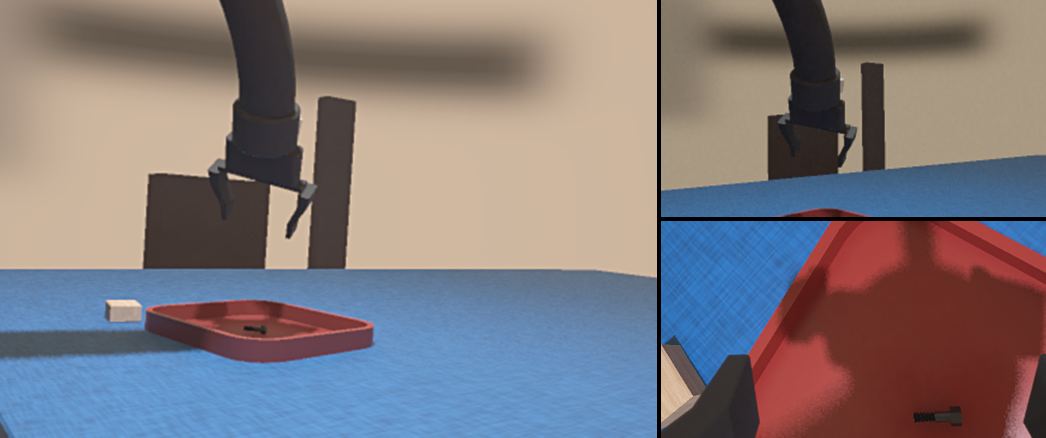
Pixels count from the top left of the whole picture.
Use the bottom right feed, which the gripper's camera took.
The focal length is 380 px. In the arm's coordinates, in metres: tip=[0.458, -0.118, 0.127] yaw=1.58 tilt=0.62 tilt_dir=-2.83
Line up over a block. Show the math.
Block: pixel (664, 385)
Where the gripper would land if lowered straight down: (916, 369)
Gap right in the image: about -0.153 m
Gap up in the image: about -0.010 m
Image right, in the arm's axes = (cos(yaw), sin(yaw)) = (cos(1.58), sin(1.58)) = (-0.009, 1.000)
Image up, in the arm's axes = (-sin(yaw), cos(yaw)) = (-1.000, -0.009)
Move = gap right * image right + gap up * image up = -0.153 * (-0.009, 1.000) + (-0.010) * (-1.000, -0.009) = (0.011, -0.153) m
Goal = tip + move = (0.458, -0.118) + (0.011, -0.153) = (0.469, -0.271) m
Length of the move = sqrt(0.011^2 + (-0.153)^2) = 0.153 m
Already lined up (within 0.02 m)? 0.153 >= 0.02, so no
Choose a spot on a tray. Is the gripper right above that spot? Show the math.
Tray: pixel (912, 346)
Where the gripper would land if lowered straight down: (916, 369)
Gap right in the image: about -0.002 m
Gap up in the image: about 0.014 m
Image right, in the arm's axes = (cos(yaw), sin(yaw)) = (cos(1.58), sin(1.58)) = (-0.009, 1.000)
Image up, in the arm's axes = (-sin(yaw), cos(yaw)) = (-1.000, -0.009)
Move = gap right * image right + gap up * image up = -0.002 * (-0.009, 1.000) + 0.014 * (-1.000, -0.009) = (-0.014, -0.002) m
Goal = tip + move = (0.458, -0.118) + (-0.014, -0.002) = (0.444, -0.120) m
Length of the move = sqrt((-0.014)^2 + (-0.002)^2) = 0.014 m
Lined up (within 0.02 m)? 0.014 < 0.02, so yes
